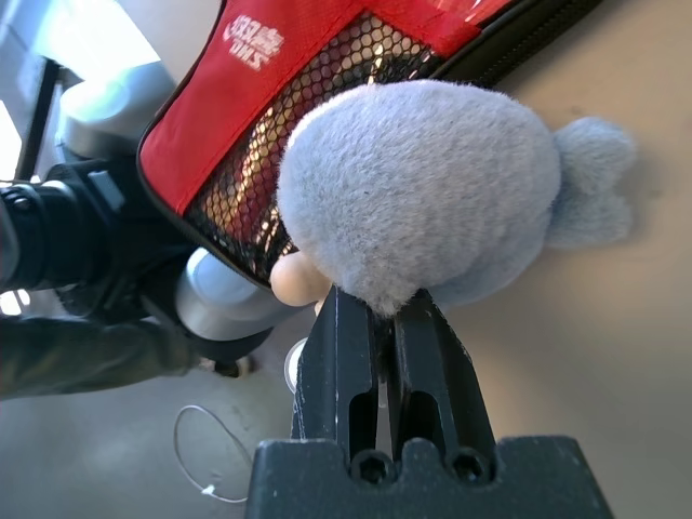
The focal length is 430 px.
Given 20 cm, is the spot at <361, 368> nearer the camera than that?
yep
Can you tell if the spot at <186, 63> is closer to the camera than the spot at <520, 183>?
nope
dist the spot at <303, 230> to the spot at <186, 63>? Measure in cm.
about 15.8 cm
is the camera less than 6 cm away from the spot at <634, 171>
nope
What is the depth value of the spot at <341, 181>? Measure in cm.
about 9.8 cm
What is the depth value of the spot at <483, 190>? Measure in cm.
about 9.5 cm
